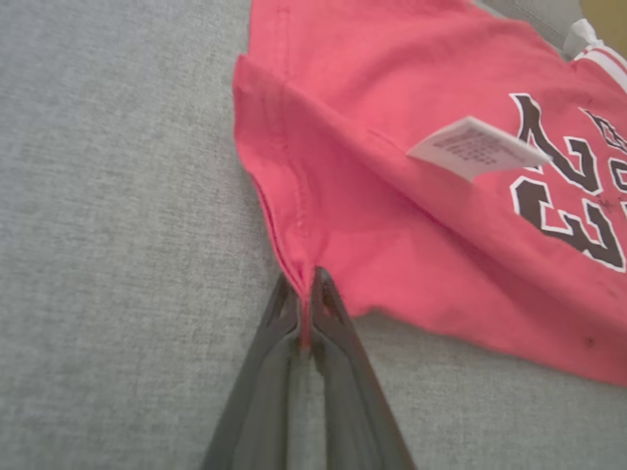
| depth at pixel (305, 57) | 142 millimeters. |
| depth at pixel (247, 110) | 109 millimeters. |
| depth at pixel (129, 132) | 105 millimeters. |
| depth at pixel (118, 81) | 111 millimeters. |
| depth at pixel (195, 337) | 91 millimeters. |
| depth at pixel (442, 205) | 111 millimeters. |
